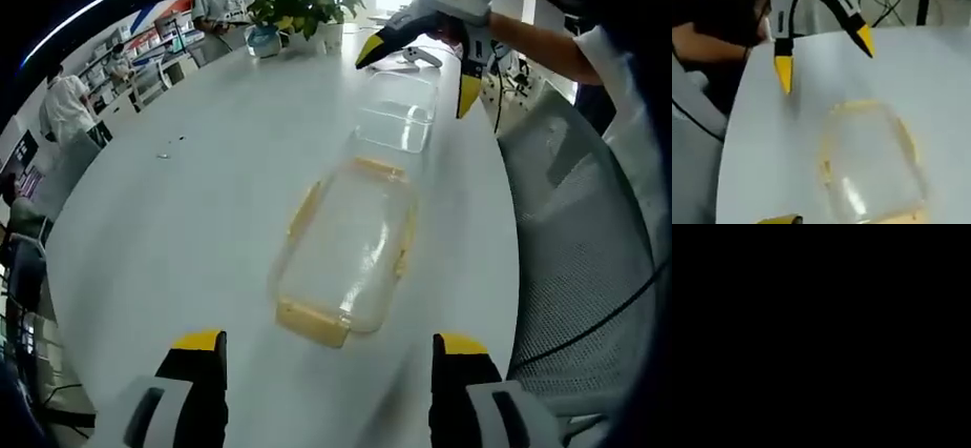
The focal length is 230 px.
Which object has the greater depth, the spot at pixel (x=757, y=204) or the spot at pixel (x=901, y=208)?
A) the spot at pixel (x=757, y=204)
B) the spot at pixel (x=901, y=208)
A) the spot at pixel (x=757, y=204)
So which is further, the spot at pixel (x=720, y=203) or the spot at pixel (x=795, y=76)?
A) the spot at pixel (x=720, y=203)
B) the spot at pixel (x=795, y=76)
B) the spot at pixel (x=795, y=76)
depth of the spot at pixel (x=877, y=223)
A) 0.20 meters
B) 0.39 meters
A) 0.20 meters
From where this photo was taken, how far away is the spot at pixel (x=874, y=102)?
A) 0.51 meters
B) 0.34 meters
B) 0.34 meters
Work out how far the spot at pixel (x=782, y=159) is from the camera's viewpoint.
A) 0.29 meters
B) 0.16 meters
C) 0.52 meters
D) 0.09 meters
A) 0.29 meters
